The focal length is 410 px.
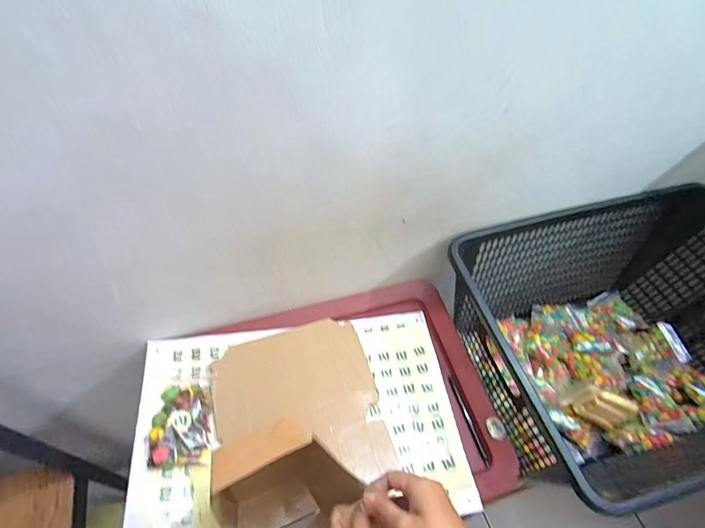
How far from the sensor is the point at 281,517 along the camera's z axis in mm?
562

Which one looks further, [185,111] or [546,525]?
[546,525]

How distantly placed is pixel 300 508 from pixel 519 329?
0.568 meters

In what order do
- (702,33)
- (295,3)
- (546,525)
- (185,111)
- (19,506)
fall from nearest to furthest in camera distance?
(295,3)
(185,111)
(702,33)
(19,506)
(546,525)

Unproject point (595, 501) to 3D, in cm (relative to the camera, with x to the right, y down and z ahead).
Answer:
(27.7, 27.2, 47.0)

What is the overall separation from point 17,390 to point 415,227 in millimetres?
770

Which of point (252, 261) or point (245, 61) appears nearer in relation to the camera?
point (245, 61)

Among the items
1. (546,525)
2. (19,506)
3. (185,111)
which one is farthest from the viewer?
(546,525)

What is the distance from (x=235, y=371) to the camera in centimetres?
69.8

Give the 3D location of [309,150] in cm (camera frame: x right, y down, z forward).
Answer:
(-5.0, -13.1, 47.8)

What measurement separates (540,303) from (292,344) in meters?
0.581

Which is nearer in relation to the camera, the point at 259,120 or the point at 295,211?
the point at 259,120

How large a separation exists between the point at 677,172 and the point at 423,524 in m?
0.948

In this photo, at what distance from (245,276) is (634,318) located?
0.877 meters

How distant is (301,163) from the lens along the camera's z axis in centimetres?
48.9

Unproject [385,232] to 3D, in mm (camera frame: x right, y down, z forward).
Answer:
(52, -50, 651)

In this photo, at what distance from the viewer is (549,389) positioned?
0.832 meters

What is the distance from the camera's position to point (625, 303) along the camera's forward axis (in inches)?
38.17

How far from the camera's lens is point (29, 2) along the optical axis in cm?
30.4

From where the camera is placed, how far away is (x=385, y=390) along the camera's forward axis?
2.240 ft

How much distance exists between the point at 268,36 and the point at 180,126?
124mm

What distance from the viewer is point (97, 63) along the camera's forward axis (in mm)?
347

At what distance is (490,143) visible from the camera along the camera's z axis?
556mm
